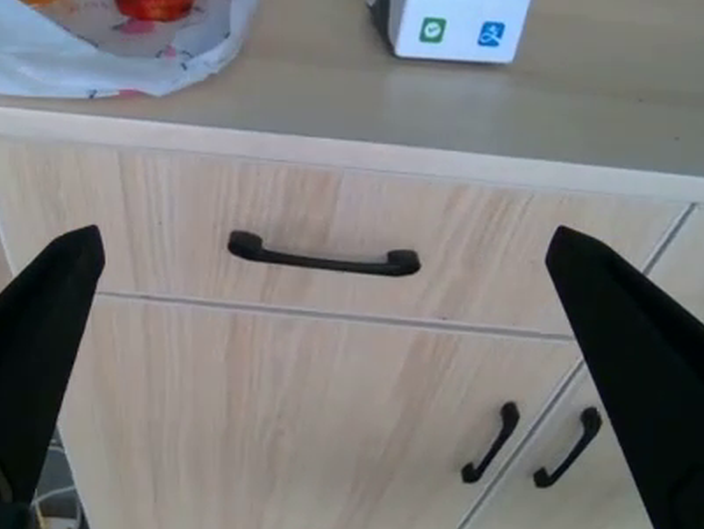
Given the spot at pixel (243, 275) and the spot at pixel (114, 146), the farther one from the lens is the spot at pixel (243, 275).
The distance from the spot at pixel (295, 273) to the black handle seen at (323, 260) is 4 centimeters.
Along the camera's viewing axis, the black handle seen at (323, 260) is 38 centimeters out.
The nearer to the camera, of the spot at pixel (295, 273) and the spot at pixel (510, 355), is the spot at pixel (295, 273).
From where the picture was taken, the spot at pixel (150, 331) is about 44 centimeters away.
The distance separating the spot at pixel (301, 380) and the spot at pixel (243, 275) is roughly 13 centimeters.
